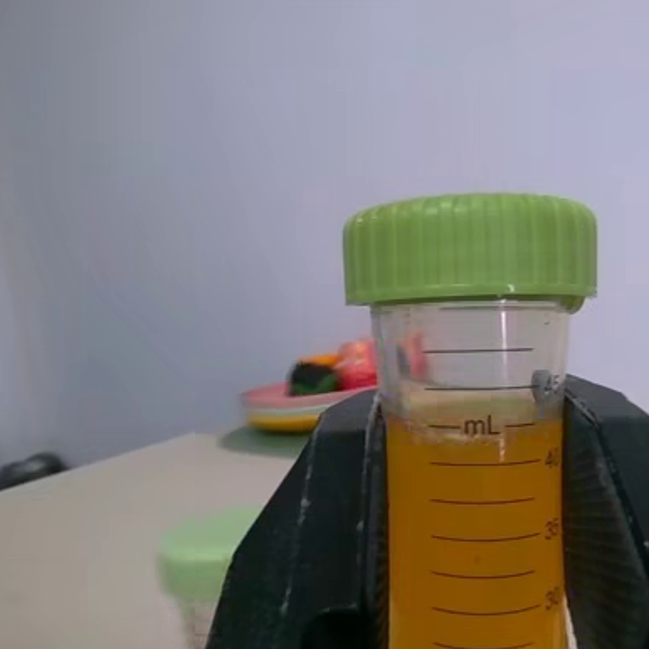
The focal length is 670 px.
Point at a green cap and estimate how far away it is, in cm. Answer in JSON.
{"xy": [453, 246], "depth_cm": 7.4}
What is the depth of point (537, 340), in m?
0.079
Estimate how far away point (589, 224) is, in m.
0.081
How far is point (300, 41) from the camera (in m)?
0.809
